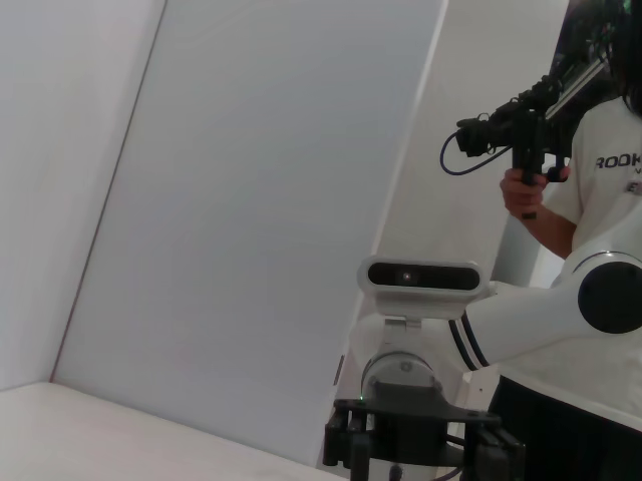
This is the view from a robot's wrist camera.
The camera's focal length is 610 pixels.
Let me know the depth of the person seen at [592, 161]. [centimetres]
The person seen at [592, 161] sits about 114.9 cm away.
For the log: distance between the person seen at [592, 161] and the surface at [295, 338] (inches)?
I'd say 26.7 in.
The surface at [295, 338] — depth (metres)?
It's roughly 0.864 m from the lens.
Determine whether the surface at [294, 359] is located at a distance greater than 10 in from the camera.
Yep
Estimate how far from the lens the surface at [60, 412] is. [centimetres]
78.9 cm or so.
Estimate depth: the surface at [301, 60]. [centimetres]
That's 86.6 cm.
